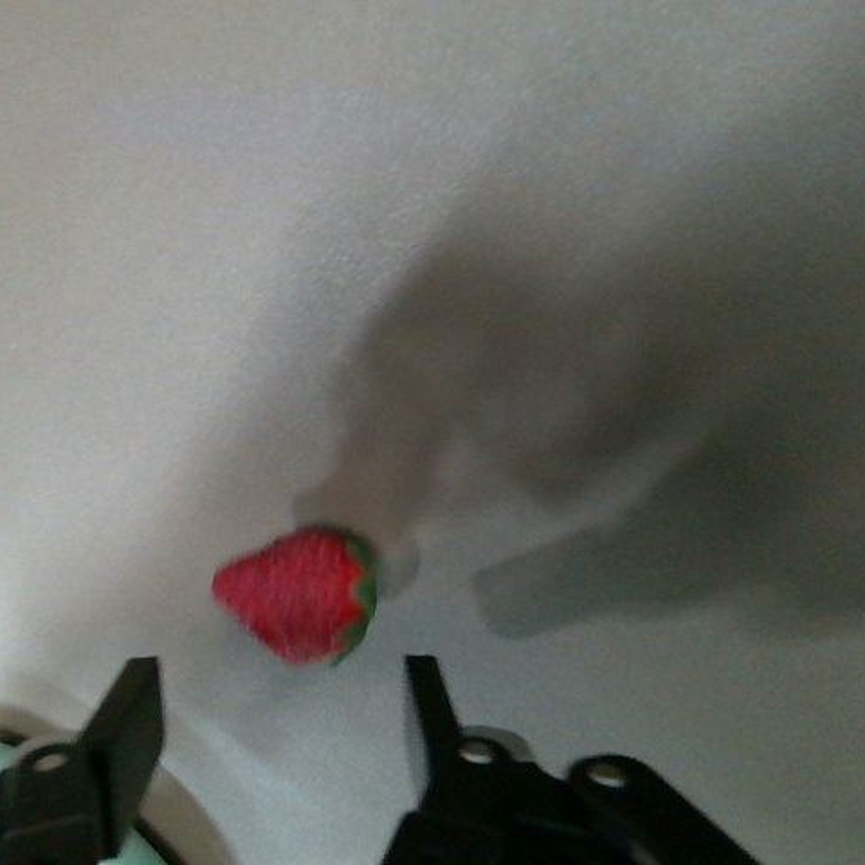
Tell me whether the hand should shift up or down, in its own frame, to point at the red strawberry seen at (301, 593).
It's up in the gripper's frame.
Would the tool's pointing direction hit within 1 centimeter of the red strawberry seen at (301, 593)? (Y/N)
N
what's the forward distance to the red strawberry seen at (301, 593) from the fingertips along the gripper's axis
About 0.9 centimeters, forward only.
